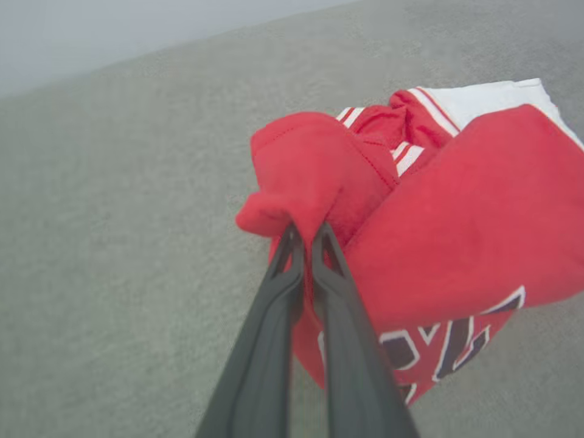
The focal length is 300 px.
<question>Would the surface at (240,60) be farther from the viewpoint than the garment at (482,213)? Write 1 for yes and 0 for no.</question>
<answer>1</answer>
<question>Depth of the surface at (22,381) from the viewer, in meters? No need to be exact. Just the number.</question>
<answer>0.18</answer>
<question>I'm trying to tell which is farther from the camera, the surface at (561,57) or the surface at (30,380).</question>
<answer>surface at (561,57)</answer>
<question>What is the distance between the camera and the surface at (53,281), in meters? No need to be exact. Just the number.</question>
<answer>0.21</answer>
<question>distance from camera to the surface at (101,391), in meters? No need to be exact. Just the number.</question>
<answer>0.18</answer>
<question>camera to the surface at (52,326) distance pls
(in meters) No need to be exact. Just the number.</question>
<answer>0.20</answer>
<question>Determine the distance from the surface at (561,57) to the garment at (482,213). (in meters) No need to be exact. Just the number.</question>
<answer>0.34</answer>
